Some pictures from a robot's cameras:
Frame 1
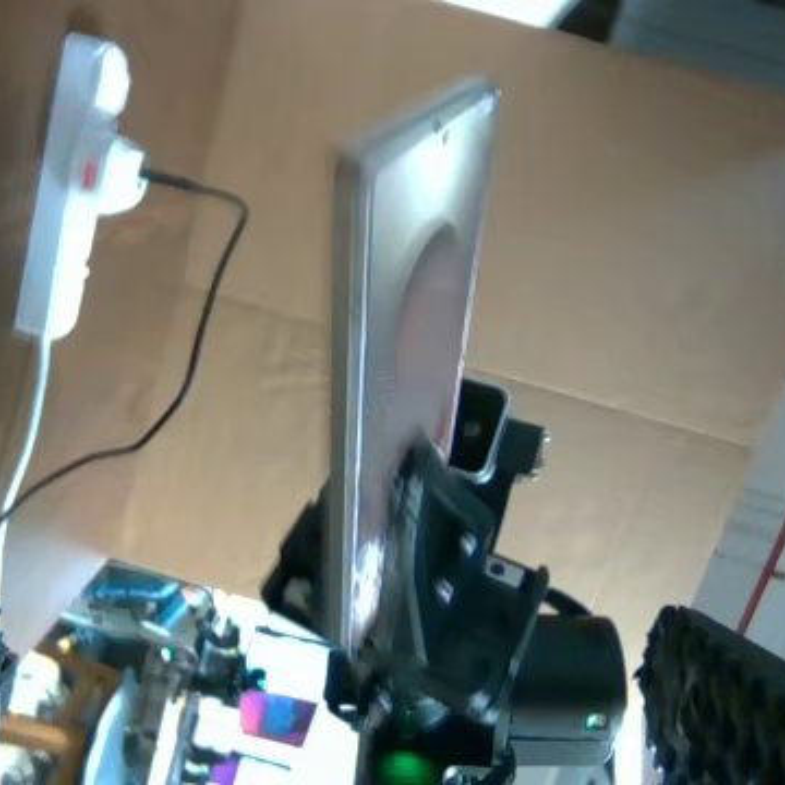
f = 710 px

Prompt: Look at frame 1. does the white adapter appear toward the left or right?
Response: Left

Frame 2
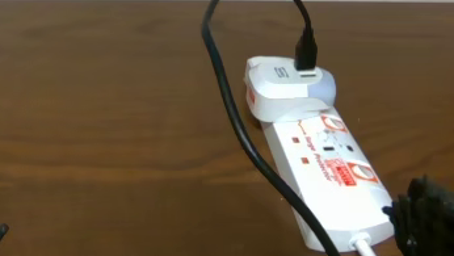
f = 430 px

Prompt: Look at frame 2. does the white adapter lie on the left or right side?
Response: Right

